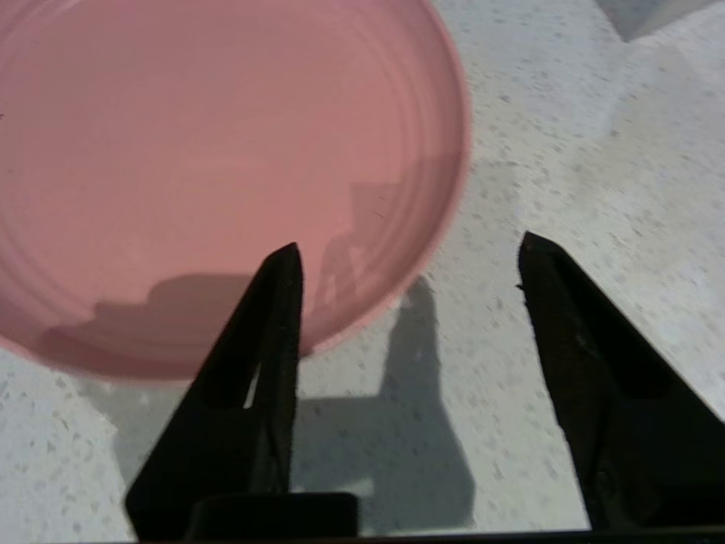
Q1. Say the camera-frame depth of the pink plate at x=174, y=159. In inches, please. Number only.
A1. 8

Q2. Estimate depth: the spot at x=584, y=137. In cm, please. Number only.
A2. 23

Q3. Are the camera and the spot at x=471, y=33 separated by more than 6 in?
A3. Yep.

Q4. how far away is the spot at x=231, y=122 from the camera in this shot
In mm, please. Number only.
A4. 207

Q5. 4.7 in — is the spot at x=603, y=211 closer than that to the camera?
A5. Nope.

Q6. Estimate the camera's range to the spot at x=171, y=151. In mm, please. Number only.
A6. 204

